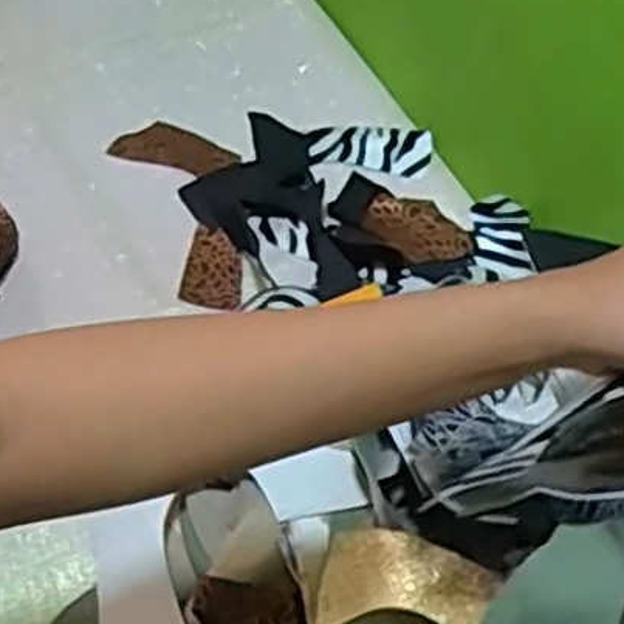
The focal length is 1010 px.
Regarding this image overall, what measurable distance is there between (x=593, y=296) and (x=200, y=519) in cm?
35.0

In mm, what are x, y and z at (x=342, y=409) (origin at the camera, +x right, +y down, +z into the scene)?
(11, 36, 373)

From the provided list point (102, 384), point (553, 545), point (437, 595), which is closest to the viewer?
point (102, 384)

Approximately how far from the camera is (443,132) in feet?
2.81

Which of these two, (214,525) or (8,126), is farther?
(8,126)

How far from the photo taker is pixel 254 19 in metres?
0.92

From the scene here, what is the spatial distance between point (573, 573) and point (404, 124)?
0.49 m

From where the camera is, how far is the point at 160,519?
636mm

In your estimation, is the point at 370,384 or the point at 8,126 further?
the point at 8,126

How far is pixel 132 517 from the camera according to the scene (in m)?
0.64

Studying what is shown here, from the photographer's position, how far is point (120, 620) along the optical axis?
1.998 ft

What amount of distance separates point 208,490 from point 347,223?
0.821 ft

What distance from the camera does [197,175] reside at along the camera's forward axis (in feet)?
2.69

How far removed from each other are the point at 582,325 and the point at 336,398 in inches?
3.67

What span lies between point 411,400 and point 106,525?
32.8 cm

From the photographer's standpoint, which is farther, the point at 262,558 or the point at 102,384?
the point at 262,558

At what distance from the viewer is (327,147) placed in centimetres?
84.0

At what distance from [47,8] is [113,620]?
56.8 cm

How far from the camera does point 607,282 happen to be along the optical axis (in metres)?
0.38

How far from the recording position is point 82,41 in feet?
2.94

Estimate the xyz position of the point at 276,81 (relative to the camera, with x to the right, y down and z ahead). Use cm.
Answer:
(-3.2, -20.3, 87.7)

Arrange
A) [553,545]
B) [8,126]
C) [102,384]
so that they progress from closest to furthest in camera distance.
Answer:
[102,384] → [553,545] → [8,126]

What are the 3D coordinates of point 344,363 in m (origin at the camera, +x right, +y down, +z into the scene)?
(0.011, 0.018, 0.362)
